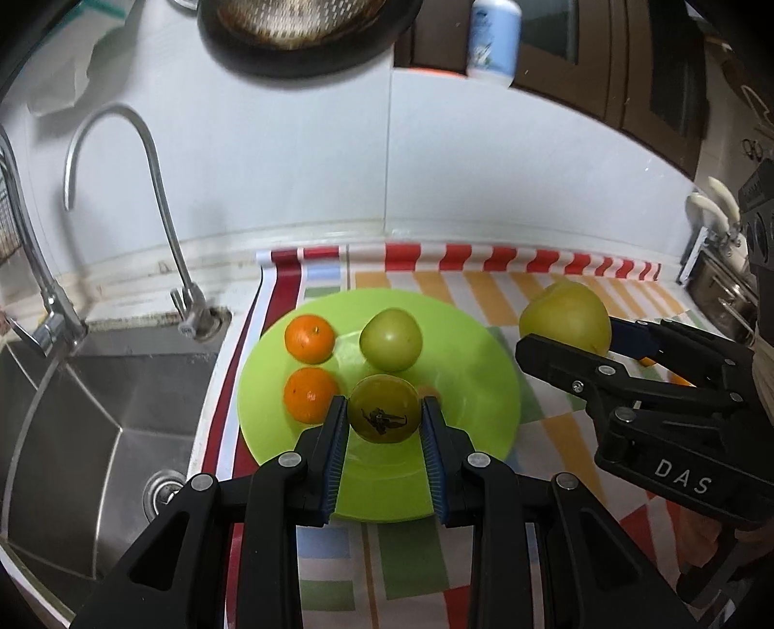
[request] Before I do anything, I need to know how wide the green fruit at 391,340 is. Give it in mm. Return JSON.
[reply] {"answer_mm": 50}
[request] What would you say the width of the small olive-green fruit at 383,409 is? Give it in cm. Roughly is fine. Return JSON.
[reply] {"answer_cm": 3}
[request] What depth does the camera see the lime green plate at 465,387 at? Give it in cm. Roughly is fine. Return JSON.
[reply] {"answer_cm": 23}
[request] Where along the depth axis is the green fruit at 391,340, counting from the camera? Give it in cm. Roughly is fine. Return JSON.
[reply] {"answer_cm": 22}
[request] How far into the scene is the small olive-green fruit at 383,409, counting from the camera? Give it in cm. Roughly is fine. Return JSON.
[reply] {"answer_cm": 11}
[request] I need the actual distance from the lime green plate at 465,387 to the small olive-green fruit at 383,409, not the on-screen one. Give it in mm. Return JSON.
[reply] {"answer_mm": 140}
